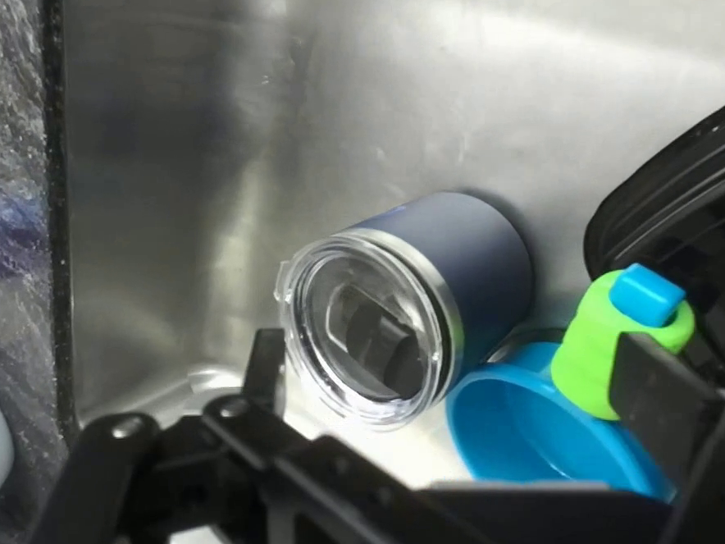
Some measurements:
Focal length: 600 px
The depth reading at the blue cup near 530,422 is 0.33 m.
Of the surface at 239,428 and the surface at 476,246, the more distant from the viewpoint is the surface at 476,246.
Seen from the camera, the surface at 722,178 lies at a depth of 0.21 m.
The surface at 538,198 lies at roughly 0.30 m from the camera.
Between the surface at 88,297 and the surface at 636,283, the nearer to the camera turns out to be the surface at 636,283.
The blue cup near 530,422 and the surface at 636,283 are 0.14 m apart.
